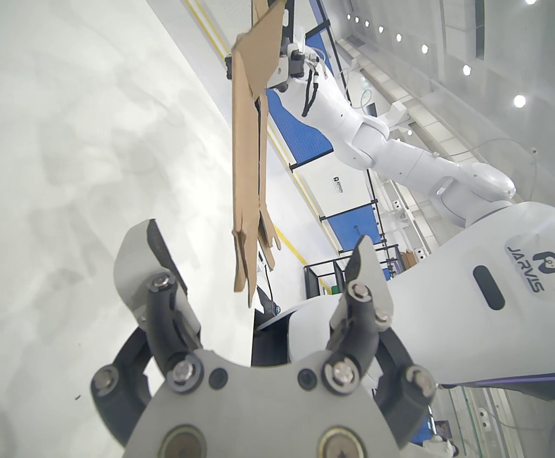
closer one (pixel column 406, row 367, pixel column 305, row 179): pixel column 406, row 367
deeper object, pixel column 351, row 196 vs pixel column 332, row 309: pixel column 351, row 196
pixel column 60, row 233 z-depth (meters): 0.19
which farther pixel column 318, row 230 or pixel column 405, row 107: pixel column 405, row 107
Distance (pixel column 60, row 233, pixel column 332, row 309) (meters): 0.52
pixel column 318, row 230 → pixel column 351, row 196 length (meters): 0.84
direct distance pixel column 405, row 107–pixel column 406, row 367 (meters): 6.26
